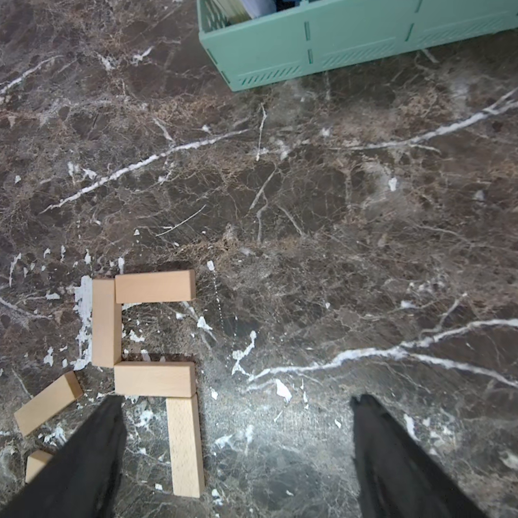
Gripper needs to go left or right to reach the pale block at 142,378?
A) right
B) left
B
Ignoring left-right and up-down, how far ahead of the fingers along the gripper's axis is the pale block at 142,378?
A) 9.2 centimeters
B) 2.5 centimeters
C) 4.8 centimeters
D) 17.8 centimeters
D
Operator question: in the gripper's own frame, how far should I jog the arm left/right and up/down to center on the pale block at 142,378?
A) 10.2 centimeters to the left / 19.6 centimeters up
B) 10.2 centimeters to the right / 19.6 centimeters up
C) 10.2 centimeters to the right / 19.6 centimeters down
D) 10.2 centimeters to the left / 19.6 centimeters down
D
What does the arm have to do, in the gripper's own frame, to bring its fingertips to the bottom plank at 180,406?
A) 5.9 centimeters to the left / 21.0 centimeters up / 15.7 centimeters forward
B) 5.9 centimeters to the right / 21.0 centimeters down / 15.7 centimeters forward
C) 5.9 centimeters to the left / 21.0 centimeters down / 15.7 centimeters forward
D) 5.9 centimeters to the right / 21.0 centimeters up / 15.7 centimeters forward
C
